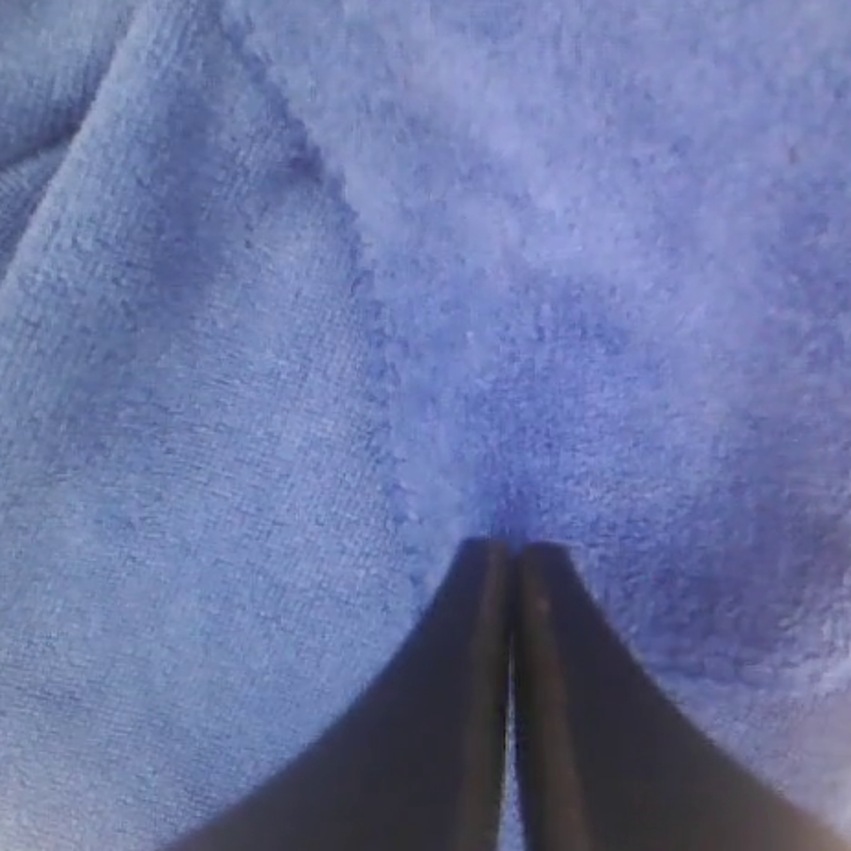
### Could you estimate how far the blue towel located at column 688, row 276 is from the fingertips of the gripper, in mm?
I'd put it at 52 millimeters.

